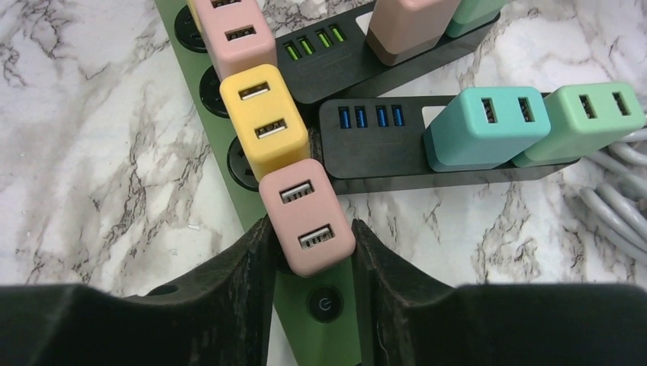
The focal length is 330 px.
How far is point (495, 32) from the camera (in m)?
0.256
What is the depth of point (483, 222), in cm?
21.1
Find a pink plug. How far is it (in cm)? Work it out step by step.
Location: (307, 216)
Edges: (287, 166), (328, 268)
Size in the image = √((328 − 287)² + (268 − 166)²) = 110 px
Actual size ≈ 4.0 cm
Depth = focal length × actual size / size in the image = 330 × 4.0 / 110 = 12.0 cm
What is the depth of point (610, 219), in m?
0.191
